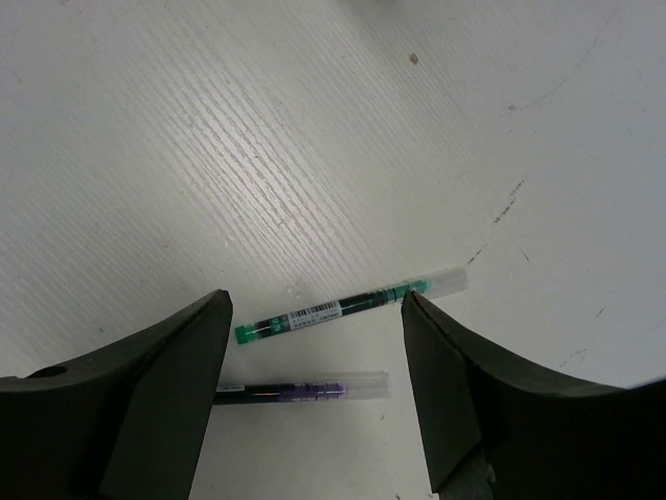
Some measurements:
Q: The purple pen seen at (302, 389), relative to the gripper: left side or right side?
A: left
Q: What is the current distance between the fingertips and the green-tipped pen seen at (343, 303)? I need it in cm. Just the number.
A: 8.5
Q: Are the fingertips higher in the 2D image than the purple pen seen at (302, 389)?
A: yes
